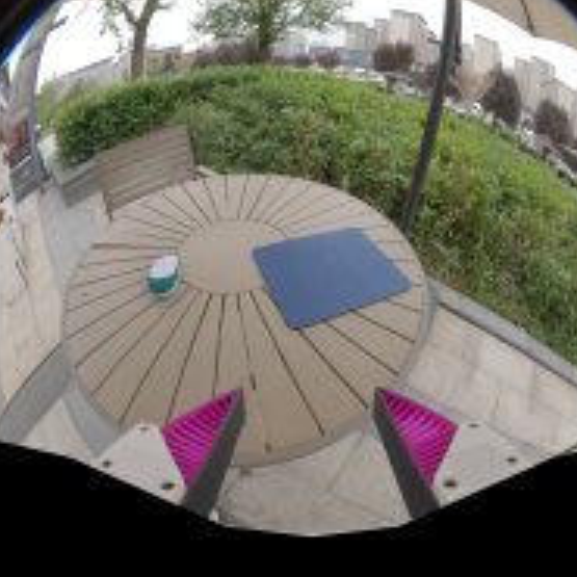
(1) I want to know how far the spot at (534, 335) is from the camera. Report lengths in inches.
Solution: 49.0 in
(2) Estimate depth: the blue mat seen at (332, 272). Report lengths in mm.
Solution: 498 mm
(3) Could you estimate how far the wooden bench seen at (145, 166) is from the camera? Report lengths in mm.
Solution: 998 mm
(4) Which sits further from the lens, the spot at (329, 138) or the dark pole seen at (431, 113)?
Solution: the spot at (329, 138)
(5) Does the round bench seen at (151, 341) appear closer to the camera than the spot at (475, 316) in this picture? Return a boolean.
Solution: true
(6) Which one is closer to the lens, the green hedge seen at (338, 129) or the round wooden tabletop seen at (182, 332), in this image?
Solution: the round wooden tabletop
